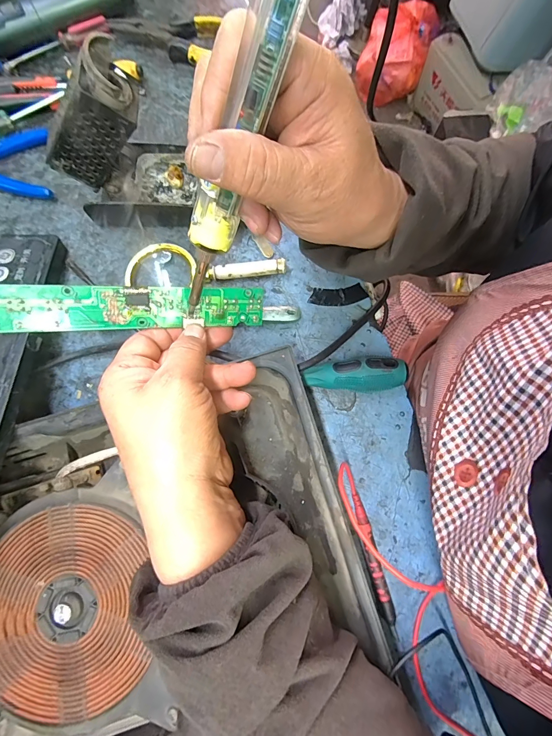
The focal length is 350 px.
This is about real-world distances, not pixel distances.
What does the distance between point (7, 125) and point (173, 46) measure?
19.5 cm

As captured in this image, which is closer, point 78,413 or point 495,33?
point 78,413

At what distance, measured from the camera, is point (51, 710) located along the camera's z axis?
23.6cm

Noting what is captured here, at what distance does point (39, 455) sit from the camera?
0.299 m

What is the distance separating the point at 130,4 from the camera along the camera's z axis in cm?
39.9

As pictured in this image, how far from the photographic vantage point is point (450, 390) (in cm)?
24.6

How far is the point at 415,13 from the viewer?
115.0 centimetres

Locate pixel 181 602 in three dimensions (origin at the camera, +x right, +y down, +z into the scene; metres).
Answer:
(-0.045, 0.112, 0.167)

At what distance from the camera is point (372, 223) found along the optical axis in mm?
211

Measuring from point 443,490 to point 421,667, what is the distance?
17.0 centimetres

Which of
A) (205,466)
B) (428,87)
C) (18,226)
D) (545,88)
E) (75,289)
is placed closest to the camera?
(205,466)

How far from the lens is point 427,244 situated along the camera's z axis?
24.2 cm

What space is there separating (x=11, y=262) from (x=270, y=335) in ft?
0.806

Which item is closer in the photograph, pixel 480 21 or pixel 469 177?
pixel 469 177

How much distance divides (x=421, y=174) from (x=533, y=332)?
0.113m

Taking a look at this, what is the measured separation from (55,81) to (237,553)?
500 millimetres

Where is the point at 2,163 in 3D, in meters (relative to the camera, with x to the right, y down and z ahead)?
(-0.289, -0.216, 0.370)

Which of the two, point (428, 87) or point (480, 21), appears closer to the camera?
point (480, 21)

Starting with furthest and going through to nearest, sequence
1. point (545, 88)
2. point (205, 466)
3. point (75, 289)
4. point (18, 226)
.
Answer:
point (545, 88) → point (18, 226) → point (75, 289) → point (205, 466)

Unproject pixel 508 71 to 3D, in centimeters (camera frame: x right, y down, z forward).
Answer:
(71.1, -90.8, 107.2)

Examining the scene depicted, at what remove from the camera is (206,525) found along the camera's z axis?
0.193 meters

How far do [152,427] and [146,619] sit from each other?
97 millimetres

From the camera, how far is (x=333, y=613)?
0.892 feet
